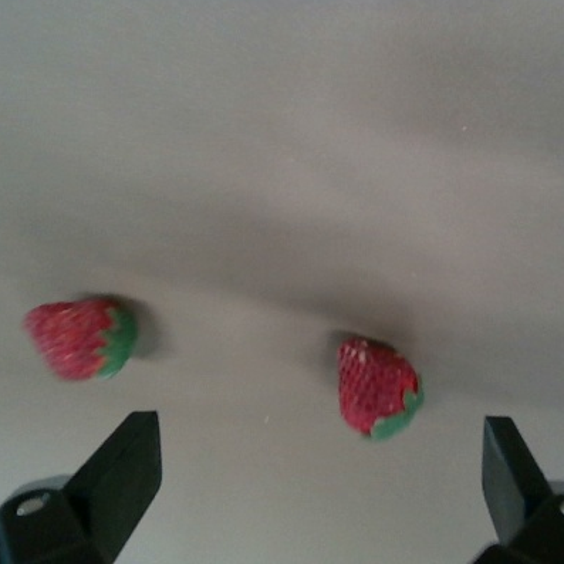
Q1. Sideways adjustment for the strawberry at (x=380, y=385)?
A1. Right by 0.017 m.

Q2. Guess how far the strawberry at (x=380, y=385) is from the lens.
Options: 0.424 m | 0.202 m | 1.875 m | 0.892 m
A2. 0.202 m

